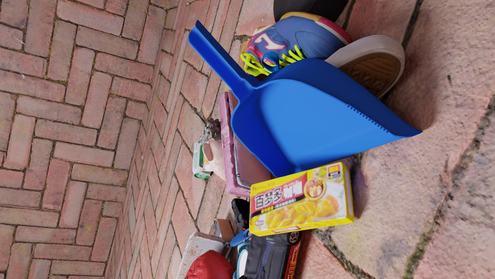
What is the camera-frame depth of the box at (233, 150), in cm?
68.9
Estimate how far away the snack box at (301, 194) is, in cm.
49.1
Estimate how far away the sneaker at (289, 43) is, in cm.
58.7
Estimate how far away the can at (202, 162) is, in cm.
98.1
